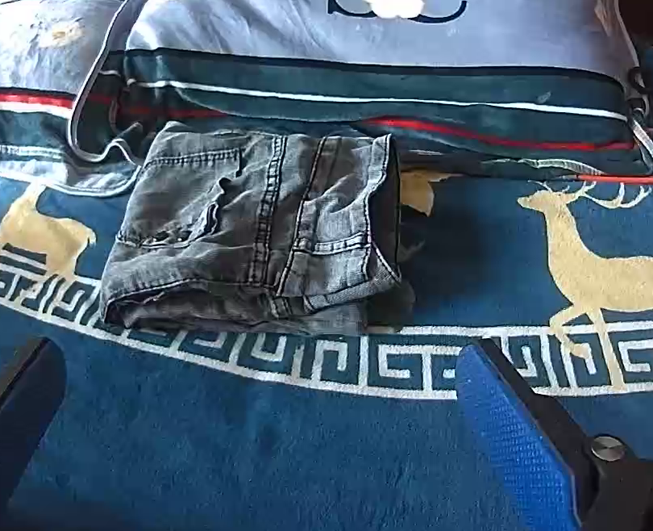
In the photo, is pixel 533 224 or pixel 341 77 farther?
pixel 341 77

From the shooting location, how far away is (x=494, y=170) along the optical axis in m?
0.478

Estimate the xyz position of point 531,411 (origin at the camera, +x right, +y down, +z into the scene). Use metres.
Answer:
(0.044, 0.031, 0.095)

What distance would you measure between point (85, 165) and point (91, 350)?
0.266m

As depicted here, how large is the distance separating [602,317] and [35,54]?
2.347 ft

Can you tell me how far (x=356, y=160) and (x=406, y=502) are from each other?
291 millimetres

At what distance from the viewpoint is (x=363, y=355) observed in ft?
1.215

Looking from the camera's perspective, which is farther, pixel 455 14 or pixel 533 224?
pixel 455 14

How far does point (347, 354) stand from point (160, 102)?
391 mm

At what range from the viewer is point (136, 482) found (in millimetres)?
294

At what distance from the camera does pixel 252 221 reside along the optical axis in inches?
15.77

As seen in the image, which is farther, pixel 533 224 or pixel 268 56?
pixel 268 56

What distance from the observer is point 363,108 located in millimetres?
532

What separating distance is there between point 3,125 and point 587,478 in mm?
695

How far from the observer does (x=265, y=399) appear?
1.123 ft

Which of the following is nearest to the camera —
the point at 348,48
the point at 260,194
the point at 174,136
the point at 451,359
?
the point at 451,359

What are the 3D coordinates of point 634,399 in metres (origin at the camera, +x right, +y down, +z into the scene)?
(0.233, 0.106, 0.310)

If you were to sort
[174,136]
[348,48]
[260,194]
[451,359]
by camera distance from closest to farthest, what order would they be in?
1. [451,359]
2. [260,194]
3. [174,136]
4. [348,48]

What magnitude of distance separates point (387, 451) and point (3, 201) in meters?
0.518

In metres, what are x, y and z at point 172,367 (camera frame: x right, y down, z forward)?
(-0.114, 0.079, 0.358)

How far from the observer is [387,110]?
52.5 centimetres

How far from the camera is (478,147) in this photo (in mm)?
499

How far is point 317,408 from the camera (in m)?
0.337
